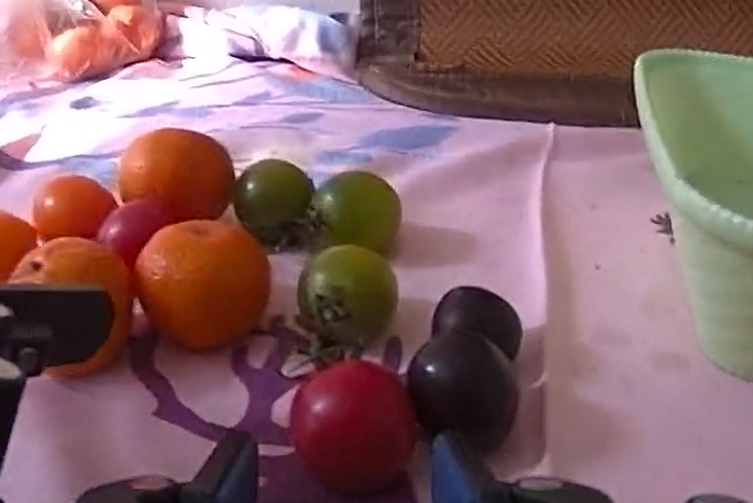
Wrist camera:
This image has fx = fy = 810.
Q1. What is the camera-frame offset (left/right, up/down, forward/back) of the green tomato at [356, 208] relative to the small red tomato at [350, 422]? In meters, please.
A1. right: 0.003 m; up: 0.051 m; forward: 0.084 m

Q2. width of the small red tomato at [350, 422] less than 0.016 m?
A2. no

